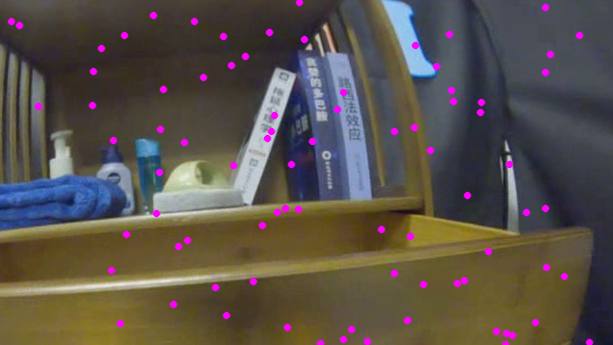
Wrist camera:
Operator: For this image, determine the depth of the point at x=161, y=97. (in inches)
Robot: 26.6
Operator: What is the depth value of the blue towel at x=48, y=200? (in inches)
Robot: 12.8
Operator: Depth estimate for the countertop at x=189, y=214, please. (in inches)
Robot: 12.6
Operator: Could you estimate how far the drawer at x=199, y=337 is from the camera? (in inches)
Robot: 4.5
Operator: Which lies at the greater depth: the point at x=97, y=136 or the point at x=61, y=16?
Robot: point at x=97, y=136
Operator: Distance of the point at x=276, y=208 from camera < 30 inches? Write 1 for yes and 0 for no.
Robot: 1
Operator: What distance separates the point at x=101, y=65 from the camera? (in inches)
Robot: 25.1
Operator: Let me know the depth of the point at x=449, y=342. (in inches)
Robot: 5.8
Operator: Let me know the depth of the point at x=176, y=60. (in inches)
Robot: 27.3
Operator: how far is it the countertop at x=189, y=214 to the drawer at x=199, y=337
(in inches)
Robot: 8.6
